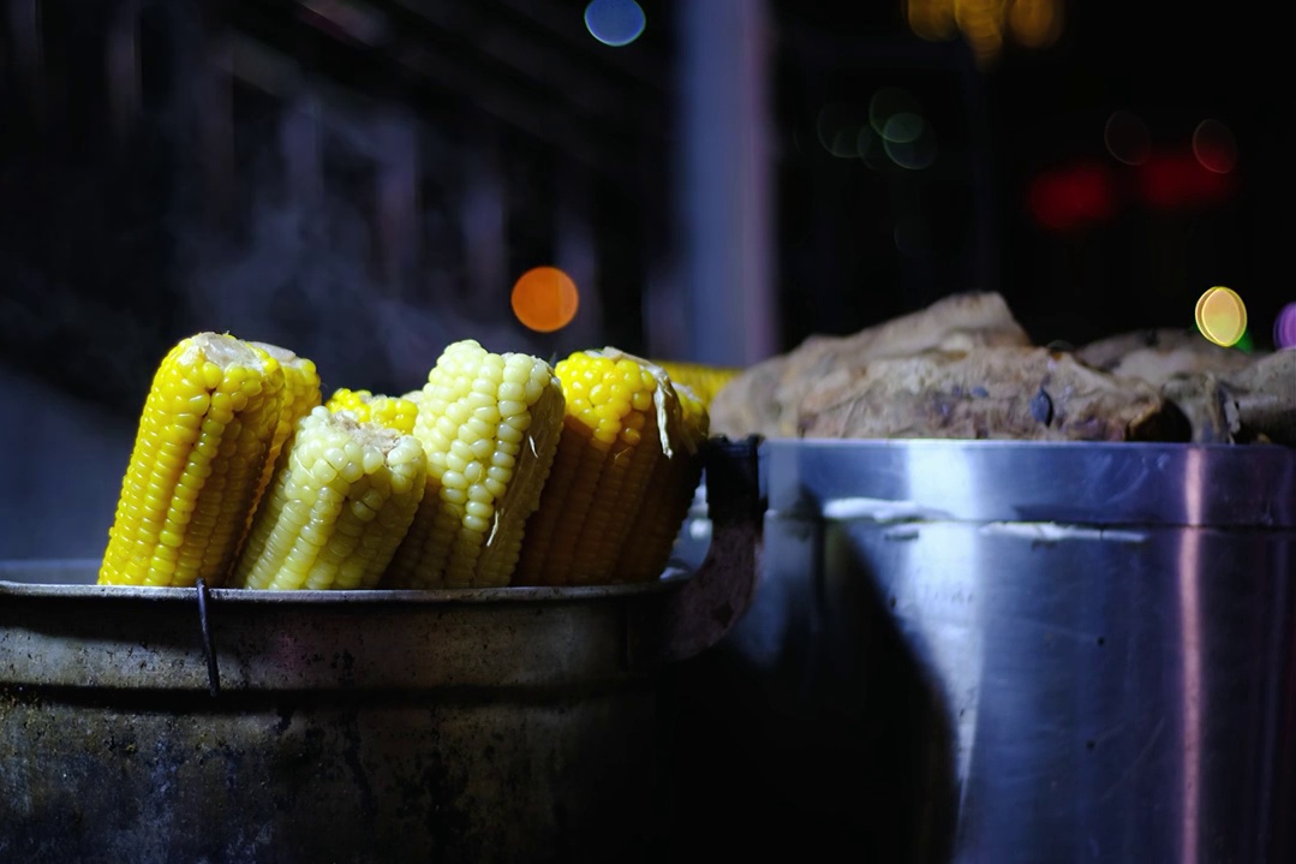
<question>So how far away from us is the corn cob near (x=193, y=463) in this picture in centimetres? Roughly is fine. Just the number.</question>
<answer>58</answer>
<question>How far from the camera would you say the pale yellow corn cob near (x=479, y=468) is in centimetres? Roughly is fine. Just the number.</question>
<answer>59</answer>
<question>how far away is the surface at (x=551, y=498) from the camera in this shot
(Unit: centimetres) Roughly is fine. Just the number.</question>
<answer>63</answer>
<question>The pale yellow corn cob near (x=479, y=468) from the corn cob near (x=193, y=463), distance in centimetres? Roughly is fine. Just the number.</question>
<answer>10</answer>
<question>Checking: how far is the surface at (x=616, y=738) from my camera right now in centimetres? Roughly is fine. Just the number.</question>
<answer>61</answer>
